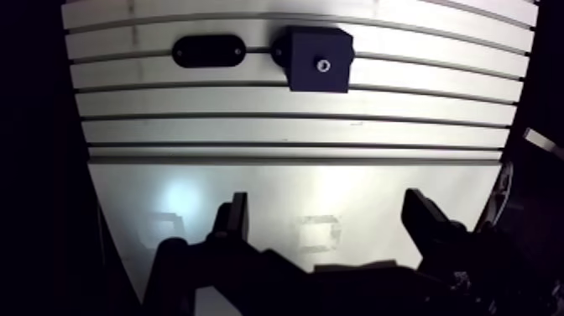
Tell me how far into the scene the tabletop at (251,130) sits, measured from the camera. Use a full sentence.
In this image, the depth of the tabletop at (251,130) is roughly 499mm.
From the camera's point of view, is the point at (415,160) more than 200mm away?
yes
Find the depth of the point at (512,227). Use a full sentence.
The camera sees the point at (512,227) at a depth of 2045mm.
What's the range from the camera to the point at (419,34)? Tell me briefly.
The camera depth at the point at (419,34) is 419mm.
I want the one farther from the camera, the point at (477,108) or the point at (307,58). Use a full sentence.
Between the point at (477,108) and the point at (307,58), the more distant from the lens is the point at (477,108).
